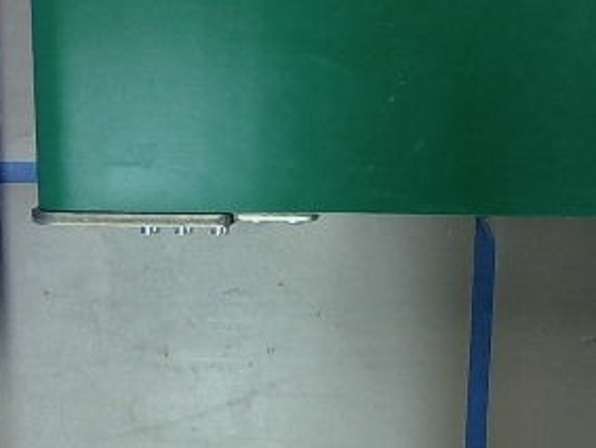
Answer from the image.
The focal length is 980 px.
[request] Please give distance of the spot at pixel (91, 413) from the spot at pixel (485, 99).
A) 25 cm
B) 9 cm
C) 15 cm
[reply] A
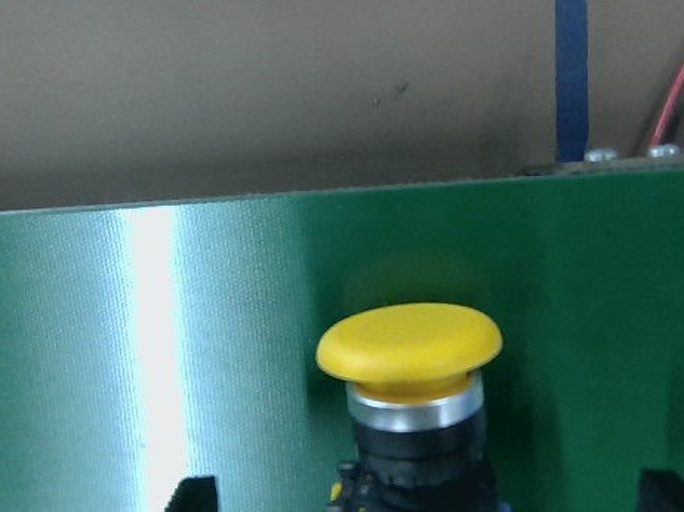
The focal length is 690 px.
[request] Please give distance of the spot at pixel (200, 441) from the spot at pixel (664, 415).
A) 19 cm
B) 12 cm
C) 31 cm
D) 52 cm
[reply] B
